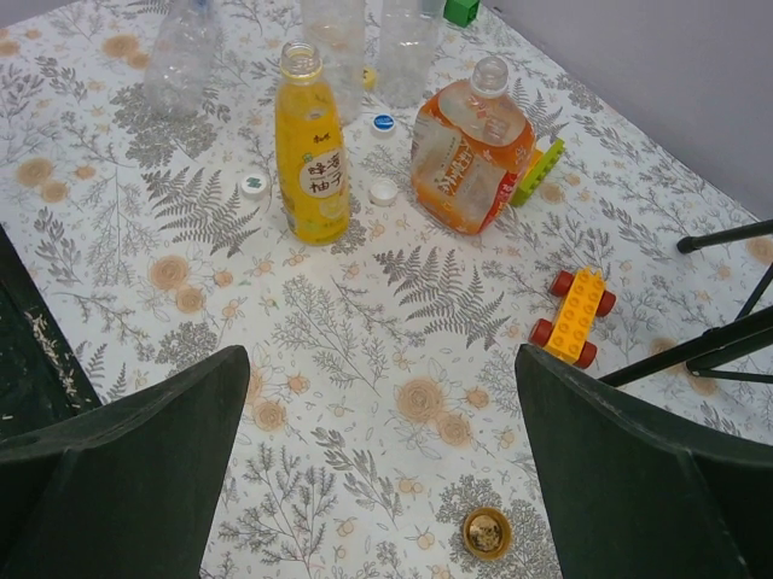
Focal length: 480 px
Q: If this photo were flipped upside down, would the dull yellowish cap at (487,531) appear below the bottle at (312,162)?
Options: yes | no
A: no
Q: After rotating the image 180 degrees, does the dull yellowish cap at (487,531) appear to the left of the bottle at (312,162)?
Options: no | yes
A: yes
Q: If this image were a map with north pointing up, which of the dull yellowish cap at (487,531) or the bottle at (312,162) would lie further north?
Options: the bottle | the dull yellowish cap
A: the bottle
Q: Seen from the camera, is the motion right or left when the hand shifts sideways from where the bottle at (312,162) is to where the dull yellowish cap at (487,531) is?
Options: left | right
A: right
